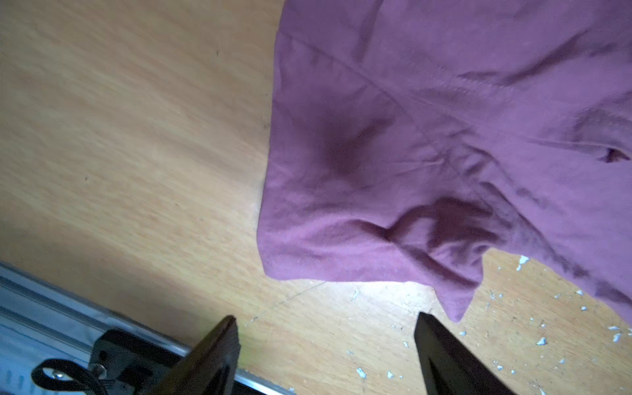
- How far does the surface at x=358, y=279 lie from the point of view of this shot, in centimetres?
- That's 17.5 cm.
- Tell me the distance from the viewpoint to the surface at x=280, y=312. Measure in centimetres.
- It's 18.7 cm away.
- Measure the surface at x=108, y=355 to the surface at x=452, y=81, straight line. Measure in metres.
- Just about 0.325 m.
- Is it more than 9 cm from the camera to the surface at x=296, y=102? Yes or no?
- Yes
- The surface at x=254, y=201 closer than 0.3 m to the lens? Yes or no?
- Yes
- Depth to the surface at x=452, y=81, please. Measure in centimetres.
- I'd estimate 13.3 cm.
